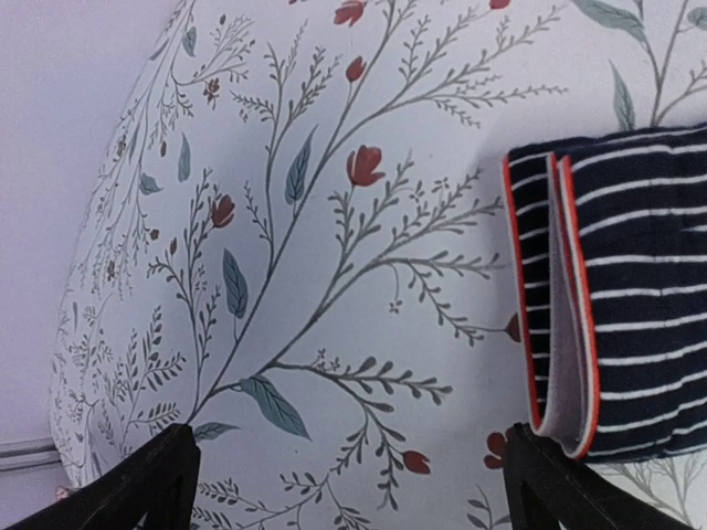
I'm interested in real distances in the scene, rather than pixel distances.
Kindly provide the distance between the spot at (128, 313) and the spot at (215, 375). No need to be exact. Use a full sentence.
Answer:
The actual distance between the spot at (128, 313) and the spot at (215, 375) is close to 0.09 metres.
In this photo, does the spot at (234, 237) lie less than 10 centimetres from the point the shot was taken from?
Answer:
no
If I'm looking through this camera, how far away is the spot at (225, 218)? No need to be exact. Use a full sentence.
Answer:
The spot at (225, 218) sits 0.16 metres from the camera.
